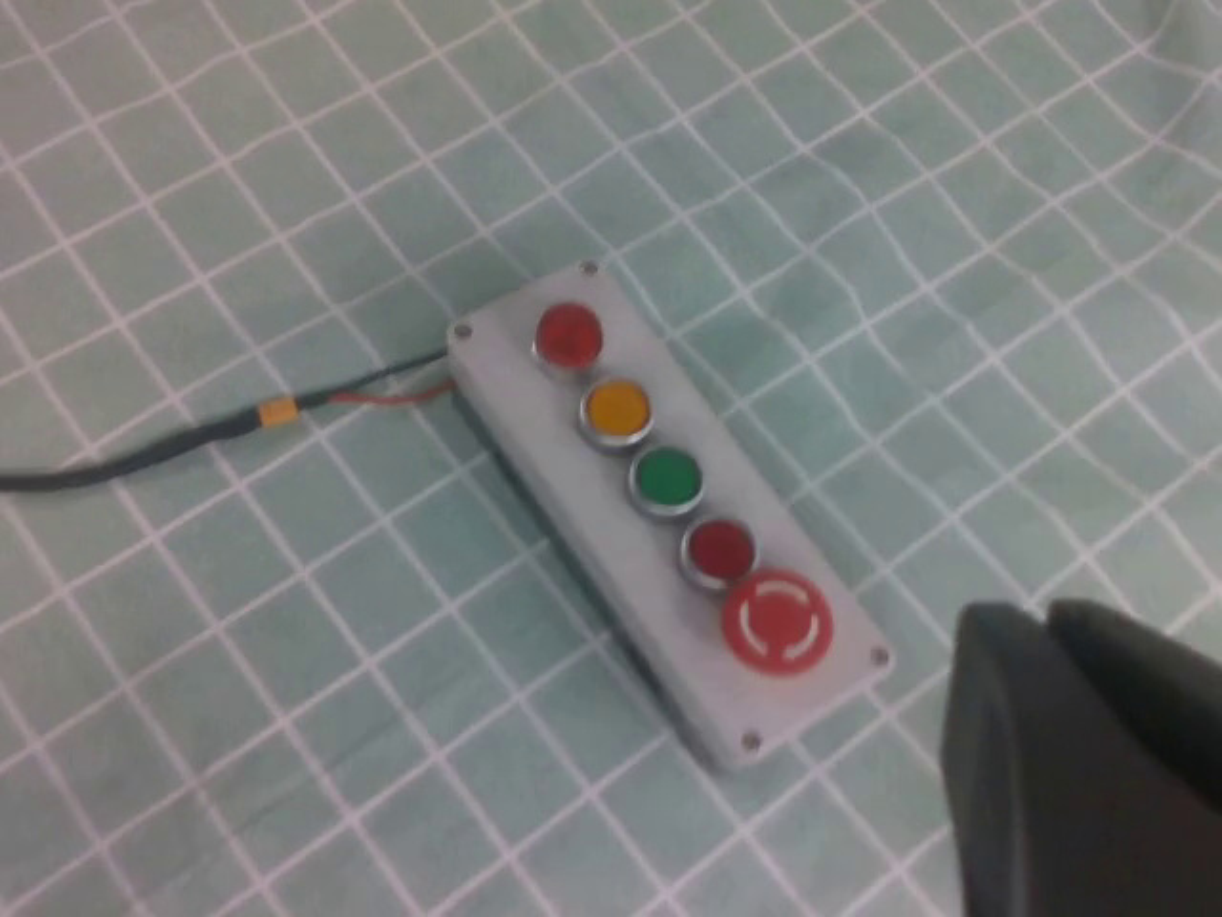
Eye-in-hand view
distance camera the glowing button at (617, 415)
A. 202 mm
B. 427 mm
B. 427 mm

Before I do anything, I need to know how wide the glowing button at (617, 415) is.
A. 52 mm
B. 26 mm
B. 26 mm

